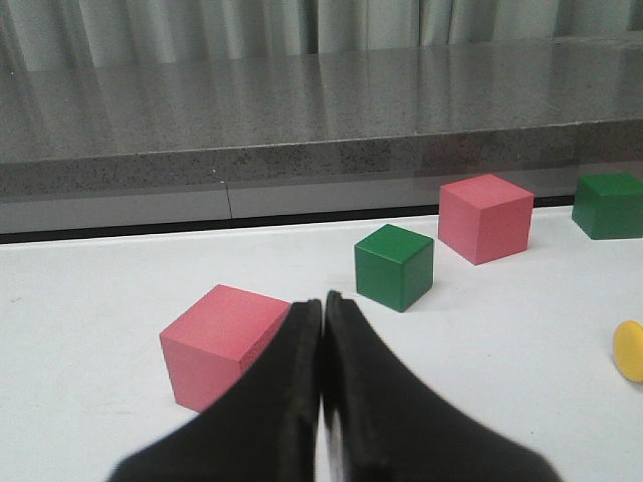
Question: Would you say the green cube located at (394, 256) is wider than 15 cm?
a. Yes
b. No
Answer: b

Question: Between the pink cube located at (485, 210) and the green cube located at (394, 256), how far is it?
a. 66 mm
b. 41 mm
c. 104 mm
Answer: c

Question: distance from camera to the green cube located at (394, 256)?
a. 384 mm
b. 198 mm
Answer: a

